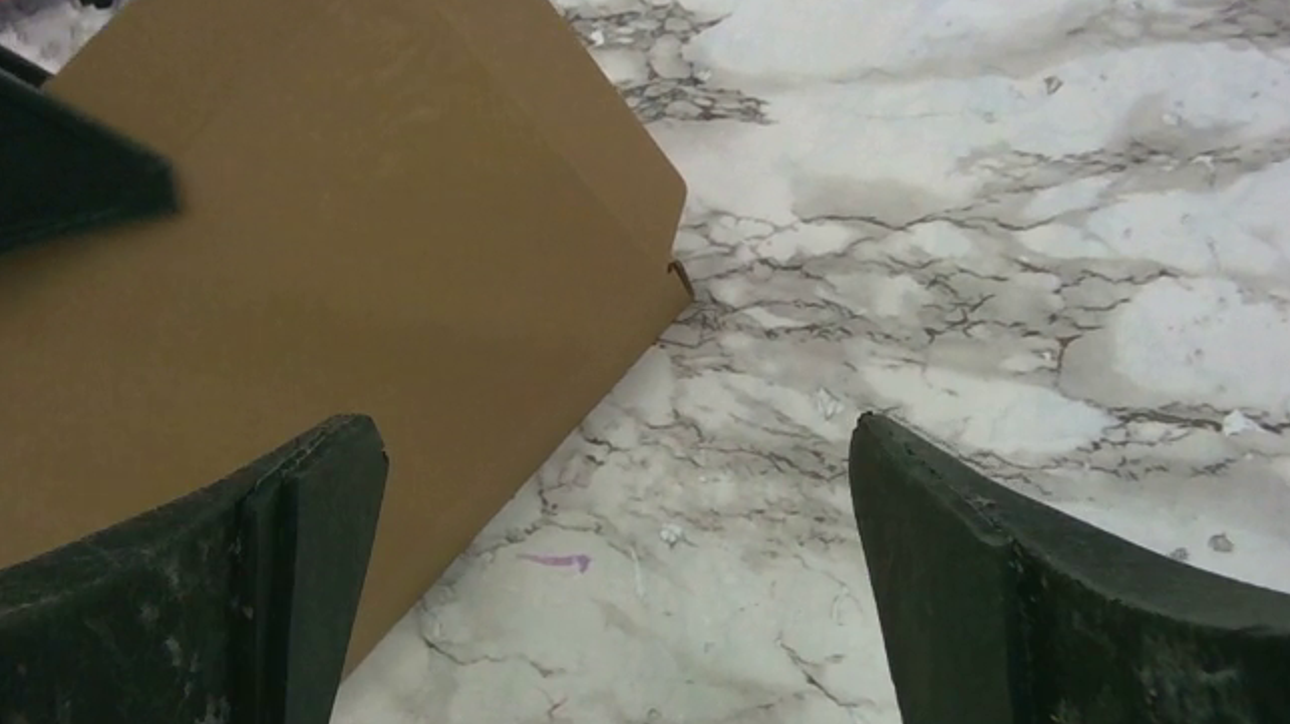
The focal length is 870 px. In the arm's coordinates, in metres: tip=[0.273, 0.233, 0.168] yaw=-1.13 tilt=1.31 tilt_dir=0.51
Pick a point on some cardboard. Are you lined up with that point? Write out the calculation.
Cardboard: pixel (422, 229)
Where the gripper would land, going straight down: (752, 570)
Gap right in the picture ≈ -0.068 m
Gap up in the picture ≈ 0.078 m
Picture right, in the arm's axes = (cos(yaw), sin(yaw)) = (cos(-1.13), sin(-1.13)) = (0.427, -0.904)
Picture up, in the arm's axes = (-sin(yaw), cos(yaw)) = (0.904, 0.427)
Move = gap right × picture right + gap up × picture up = -0.068 × (0.427, -0.904) + 0.078 × (0.904, 0.427) = (0.041, 0.095) m
Target = tip + move = (0.273, 0.233) + (0.041, 0.095) = (0.314, 0.328) m
Length of the move = √(0.041² + 0.095²) = 0.103 m
Lined up (within 0.02 m)? 0.103 ≥ 0.02, so no
